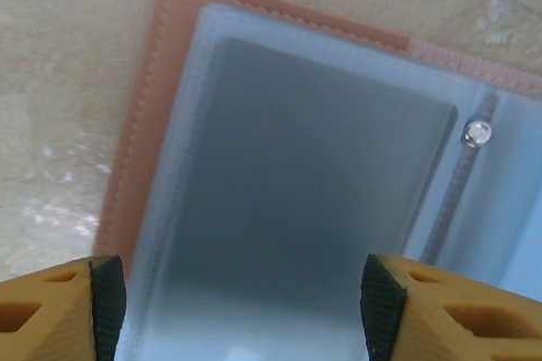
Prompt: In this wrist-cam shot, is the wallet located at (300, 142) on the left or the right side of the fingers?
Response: I'm going with right.

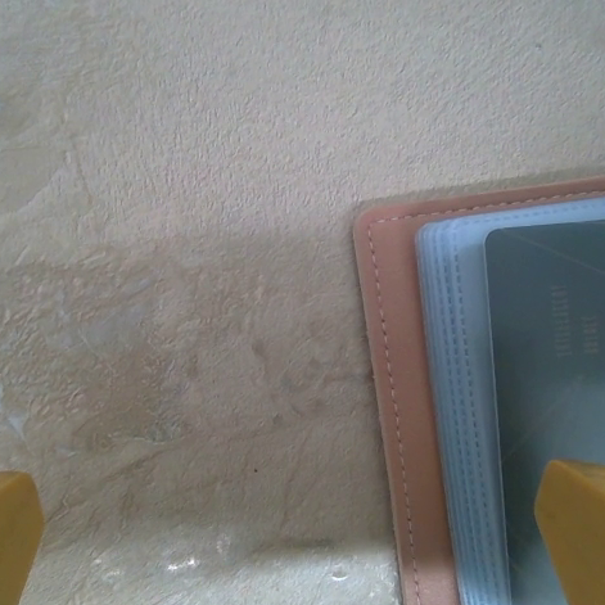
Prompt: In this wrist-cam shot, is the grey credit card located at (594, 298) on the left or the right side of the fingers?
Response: I'm going with right.

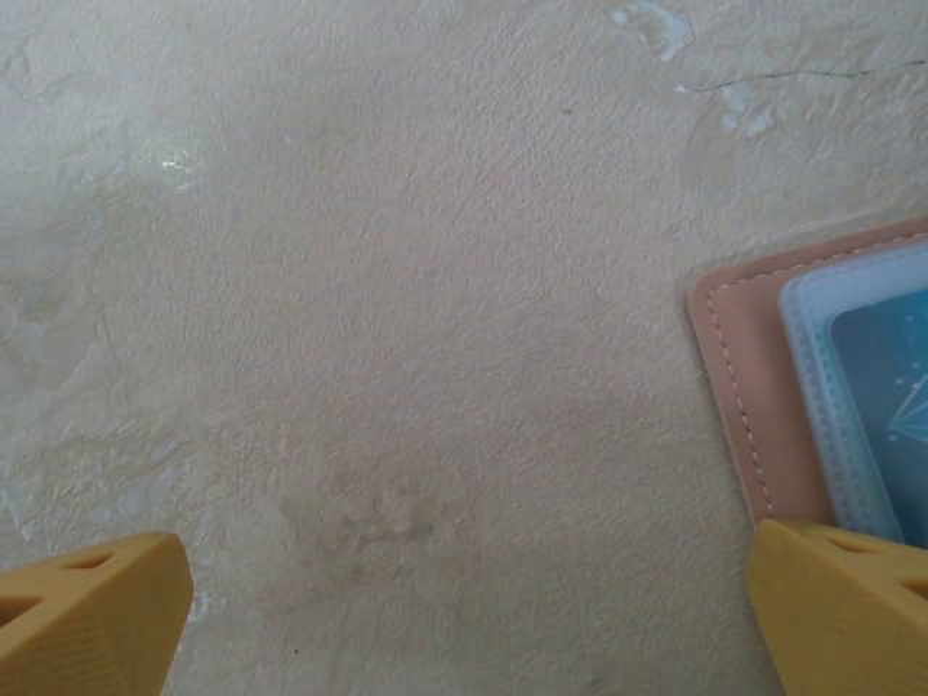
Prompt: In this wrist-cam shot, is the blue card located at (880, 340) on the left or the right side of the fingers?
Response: I'm going with right.

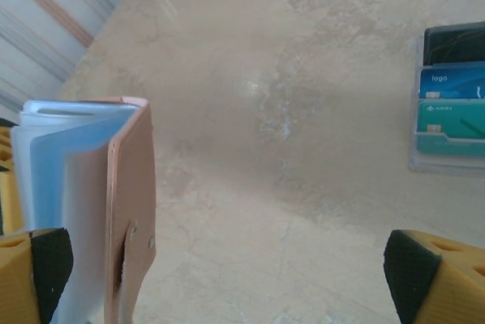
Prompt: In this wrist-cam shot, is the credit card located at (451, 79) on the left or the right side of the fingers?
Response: I'm going with right.

